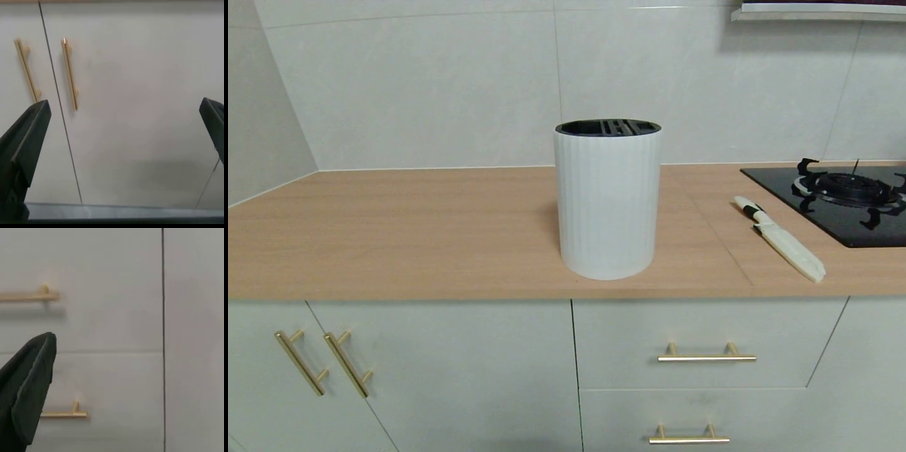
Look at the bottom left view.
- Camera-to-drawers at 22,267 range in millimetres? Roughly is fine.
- Its depth is about 374 mm.
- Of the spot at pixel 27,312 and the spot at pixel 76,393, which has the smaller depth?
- It's the spot at pixel 27,312.
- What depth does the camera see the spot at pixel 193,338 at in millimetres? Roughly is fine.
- Somewhere near 416 mm.
